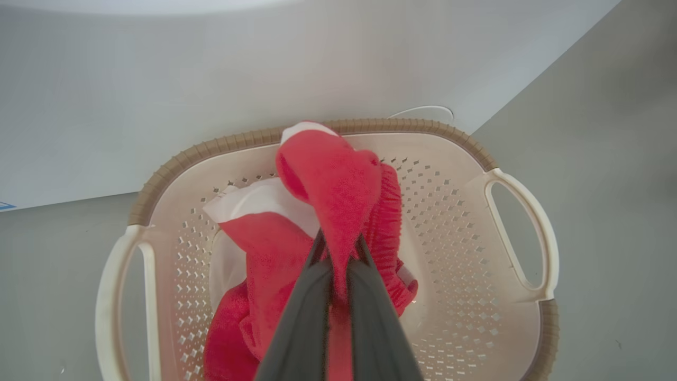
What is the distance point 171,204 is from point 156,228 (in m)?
0.022

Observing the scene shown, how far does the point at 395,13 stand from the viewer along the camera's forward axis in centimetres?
14.9

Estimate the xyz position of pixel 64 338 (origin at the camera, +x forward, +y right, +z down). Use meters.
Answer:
(0.265, -0.309, 0.155)

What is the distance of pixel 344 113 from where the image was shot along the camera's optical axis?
0.228 meters

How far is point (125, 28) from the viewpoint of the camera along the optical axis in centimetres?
13.7

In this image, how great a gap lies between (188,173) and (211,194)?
0.028 meters

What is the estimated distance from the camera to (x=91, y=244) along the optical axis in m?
0.299

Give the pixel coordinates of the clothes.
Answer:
[334,180]

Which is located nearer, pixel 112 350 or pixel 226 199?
pixel 112 350

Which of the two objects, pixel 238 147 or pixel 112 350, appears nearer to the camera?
pixel 112 350

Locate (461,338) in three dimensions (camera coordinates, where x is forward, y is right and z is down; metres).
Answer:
(0.265, 0.129, 0.145)

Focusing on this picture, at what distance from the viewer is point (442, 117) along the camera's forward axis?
24.7cm

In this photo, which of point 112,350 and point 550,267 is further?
point 550,267

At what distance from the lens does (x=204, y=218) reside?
0.241m

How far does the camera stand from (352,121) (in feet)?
0.768

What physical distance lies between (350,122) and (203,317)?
0.222 meters

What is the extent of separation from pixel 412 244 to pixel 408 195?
75 mm

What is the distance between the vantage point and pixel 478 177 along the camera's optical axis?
0.835 feet
